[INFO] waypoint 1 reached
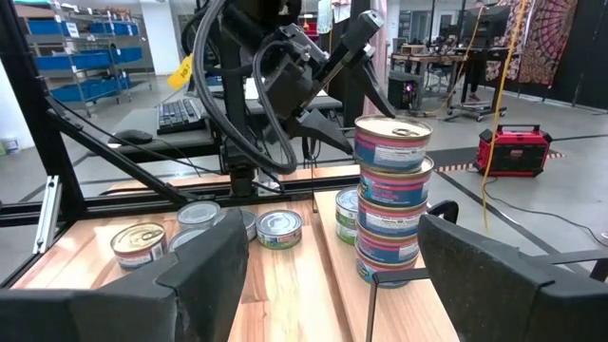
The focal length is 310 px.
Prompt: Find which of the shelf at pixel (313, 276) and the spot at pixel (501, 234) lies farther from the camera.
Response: the spot at pixel (501, 234)

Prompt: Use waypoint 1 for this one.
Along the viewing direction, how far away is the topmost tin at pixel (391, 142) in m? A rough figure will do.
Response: approximately 0.3 meters

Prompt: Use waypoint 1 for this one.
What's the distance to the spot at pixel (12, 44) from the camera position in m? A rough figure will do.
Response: approximately 0.5 meters

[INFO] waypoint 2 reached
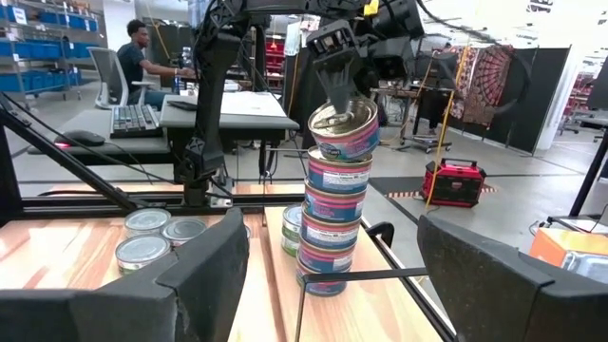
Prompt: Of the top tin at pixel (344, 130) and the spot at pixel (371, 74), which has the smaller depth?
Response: the top tin at pixel (344, 130)

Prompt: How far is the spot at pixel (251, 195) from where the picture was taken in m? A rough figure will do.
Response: approximately 0.8 meters

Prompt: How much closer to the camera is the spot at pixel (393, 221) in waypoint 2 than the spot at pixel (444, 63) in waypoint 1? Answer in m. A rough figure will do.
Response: 1.8 meters

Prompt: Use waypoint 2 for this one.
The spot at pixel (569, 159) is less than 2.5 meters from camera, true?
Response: no

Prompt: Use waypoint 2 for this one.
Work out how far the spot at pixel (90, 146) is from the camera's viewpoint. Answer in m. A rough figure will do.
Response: approximately 0.9 meters

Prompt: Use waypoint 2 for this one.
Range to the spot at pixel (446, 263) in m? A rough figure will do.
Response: approximately 0.1 meters

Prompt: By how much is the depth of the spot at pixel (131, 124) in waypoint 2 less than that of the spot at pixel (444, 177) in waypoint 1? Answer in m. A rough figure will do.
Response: 1.6 meters

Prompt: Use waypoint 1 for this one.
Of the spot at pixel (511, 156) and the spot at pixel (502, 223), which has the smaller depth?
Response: the spot at pixel (502, 223)

